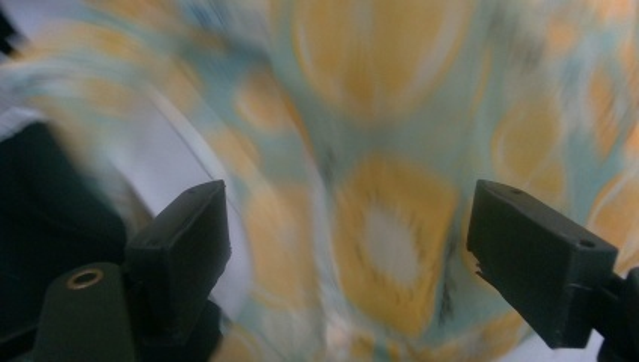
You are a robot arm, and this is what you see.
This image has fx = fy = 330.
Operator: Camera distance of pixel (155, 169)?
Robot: 6.3 in
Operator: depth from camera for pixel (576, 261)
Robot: 2.5 in
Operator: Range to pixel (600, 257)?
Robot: 2.5 in
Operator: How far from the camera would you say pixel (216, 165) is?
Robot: 6.0 in
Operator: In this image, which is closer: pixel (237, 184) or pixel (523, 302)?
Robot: pixel (523, 302)
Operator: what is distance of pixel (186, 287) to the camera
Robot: 2.8 in
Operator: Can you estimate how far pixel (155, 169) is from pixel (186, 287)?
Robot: 4.1 in
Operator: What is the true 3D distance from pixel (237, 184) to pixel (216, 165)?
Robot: 0.6 in
